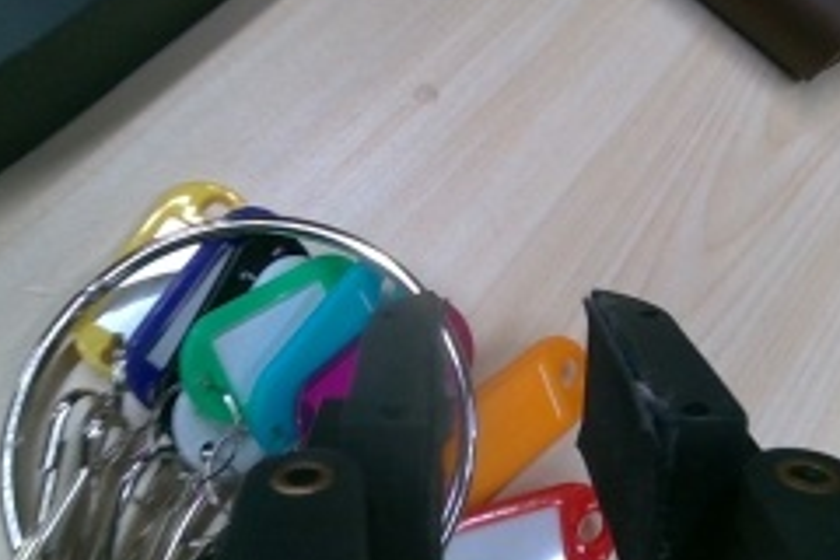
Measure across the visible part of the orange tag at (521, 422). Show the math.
Real span ~ 1.8 cm
Edges: (486, 383), (544, 448)
Span in pixels = sqrt((544 - 486)**2 + (448 - 383)**2) = 87 px
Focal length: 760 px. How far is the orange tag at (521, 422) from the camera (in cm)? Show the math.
Depth = focal length * real span / span in pixels = 760 * 1.8 / 87 = 15.7 cm
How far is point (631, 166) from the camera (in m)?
0.198
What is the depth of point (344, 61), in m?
0.187
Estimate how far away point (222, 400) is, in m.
0.138
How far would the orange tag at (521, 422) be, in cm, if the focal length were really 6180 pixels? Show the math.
Depth = focal length * real span / span in pixels = 6180 * 1.8 / 87 = 127.9 cm
